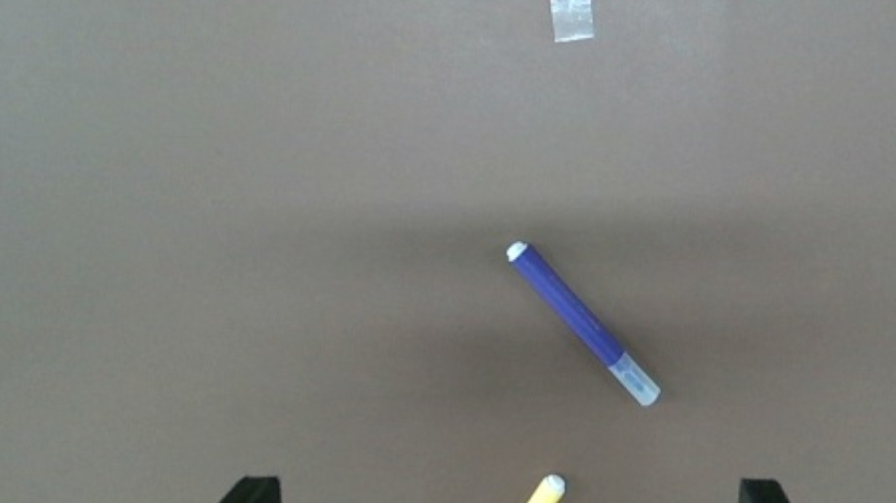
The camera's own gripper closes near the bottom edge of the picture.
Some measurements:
[INFO] the yellow pen near (547, 494) distance along gripper axis: 12.7 inches
